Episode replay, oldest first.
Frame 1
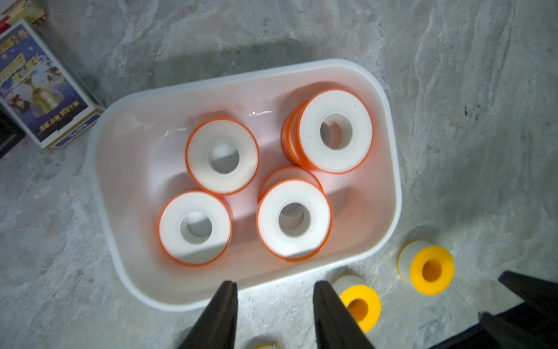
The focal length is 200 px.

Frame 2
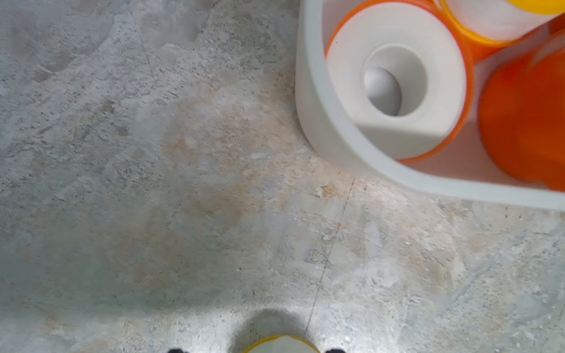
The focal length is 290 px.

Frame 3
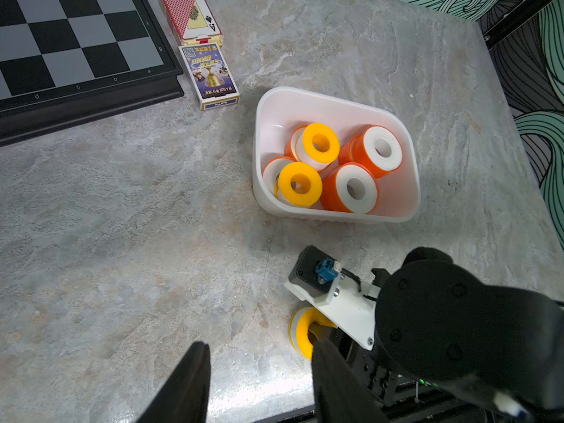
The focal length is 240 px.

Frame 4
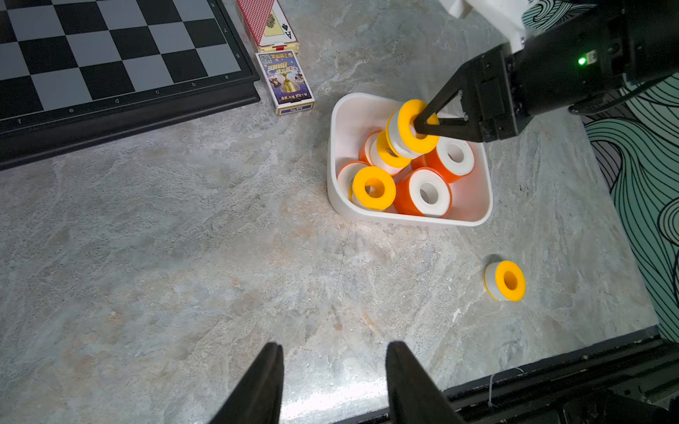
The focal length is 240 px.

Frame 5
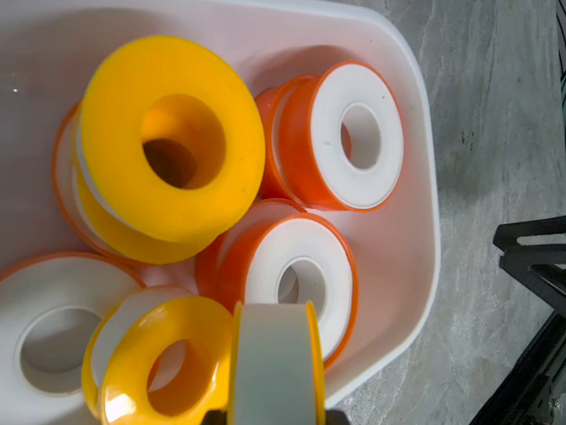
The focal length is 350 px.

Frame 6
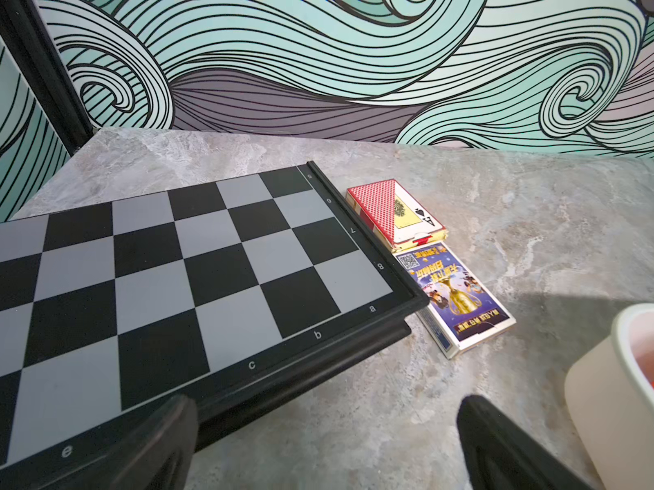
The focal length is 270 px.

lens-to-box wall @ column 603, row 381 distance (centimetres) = 16.1
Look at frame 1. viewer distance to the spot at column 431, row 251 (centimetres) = 23.2
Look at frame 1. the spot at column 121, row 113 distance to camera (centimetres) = 15.2
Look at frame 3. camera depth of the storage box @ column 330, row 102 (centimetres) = 35.4
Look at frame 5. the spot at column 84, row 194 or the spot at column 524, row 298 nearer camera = spot at column 84, row 194
